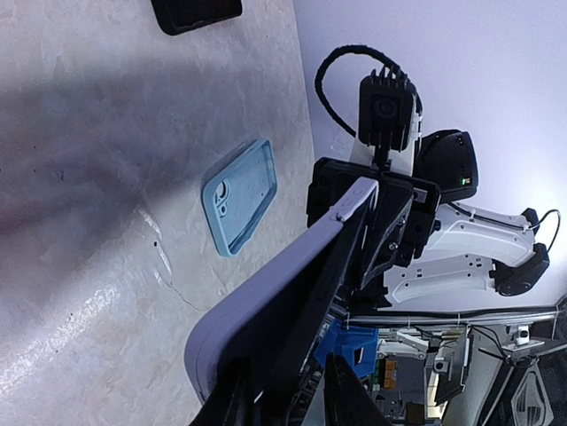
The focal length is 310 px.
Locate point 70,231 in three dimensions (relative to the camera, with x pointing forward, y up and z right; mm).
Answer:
(137, -9, -112)

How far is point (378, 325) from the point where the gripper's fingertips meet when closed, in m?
0.83

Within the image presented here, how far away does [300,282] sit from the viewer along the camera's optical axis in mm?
109

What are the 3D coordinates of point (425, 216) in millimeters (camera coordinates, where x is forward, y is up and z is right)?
(226, -3, 109)

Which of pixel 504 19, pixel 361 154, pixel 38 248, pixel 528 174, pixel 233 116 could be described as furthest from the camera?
pixel 528 174

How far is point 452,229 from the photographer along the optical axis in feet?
1.10

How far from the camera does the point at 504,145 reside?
56.4 centimetres

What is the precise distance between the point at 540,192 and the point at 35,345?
0.86 m

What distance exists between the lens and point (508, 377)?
3.10 m

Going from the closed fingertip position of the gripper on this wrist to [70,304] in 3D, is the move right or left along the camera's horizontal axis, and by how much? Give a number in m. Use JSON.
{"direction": "left", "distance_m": 0.114}

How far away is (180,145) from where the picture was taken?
0.23m

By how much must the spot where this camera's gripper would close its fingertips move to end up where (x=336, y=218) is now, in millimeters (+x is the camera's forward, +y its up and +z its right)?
(40, 49, 21)

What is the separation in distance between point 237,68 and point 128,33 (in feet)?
0.55

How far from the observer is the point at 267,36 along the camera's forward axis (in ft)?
1.33

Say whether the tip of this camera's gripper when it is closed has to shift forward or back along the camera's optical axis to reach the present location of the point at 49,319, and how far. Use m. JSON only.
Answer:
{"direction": "forward", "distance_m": 0.025}

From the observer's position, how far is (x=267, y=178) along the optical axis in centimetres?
39.3

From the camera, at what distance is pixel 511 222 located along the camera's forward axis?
1.171 feet

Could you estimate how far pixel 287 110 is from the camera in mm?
486

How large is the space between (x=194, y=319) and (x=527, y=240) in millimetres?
437

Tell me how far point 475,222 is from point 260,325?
35.1 cm

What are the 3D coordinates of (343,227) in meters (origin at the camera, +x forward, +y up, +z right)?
(0.132, -0.006, 0.025)

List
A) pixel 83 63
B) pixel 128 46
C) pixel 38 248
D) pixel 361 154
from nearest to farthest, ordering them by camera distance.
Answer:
pixel 38 248 < pixel 83 63 < pixel 128 46 < pixel 361 154

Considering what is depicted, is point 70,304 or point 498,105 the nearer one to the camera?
point 70,304

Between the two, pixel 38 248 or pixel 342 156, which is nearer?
pixel 38 248

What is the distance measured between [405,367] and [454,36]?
3998 millimetres

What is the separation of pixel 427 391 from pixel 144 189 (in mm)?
4166

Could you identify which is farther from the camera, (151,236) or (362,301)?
(362,301)
